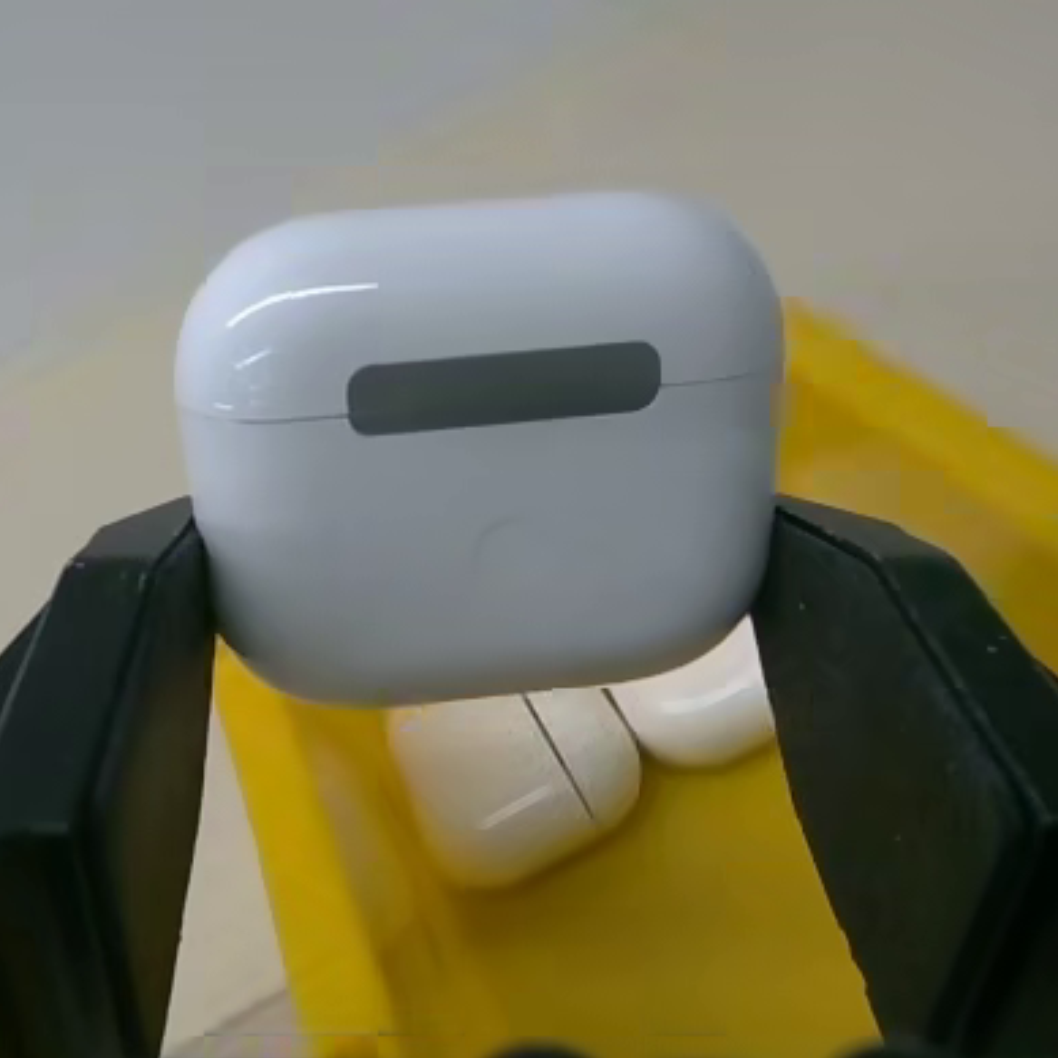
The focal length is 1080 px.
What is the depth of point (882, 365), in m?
0.161
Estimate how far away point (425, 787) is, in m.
0.201
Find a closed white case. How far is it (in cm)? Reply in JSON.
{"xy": [482, 444], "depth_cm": 8.4}
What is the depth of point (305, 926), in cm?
12.6
